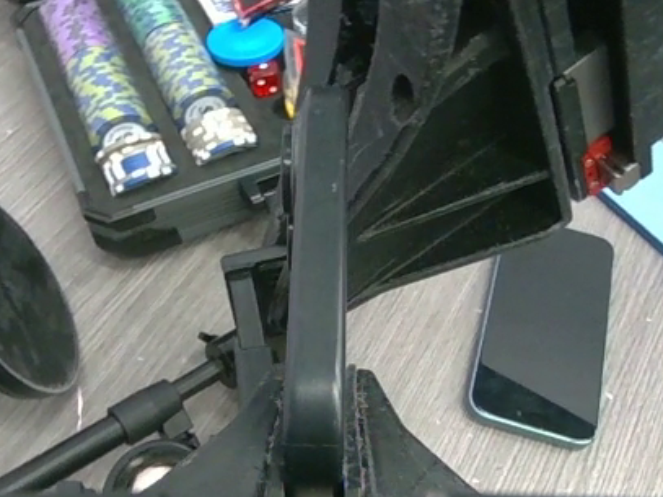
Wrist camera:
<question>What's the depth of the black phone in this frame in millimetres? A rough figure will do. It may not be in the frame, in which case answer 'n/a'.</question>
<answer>around 98 millimetres</answer>
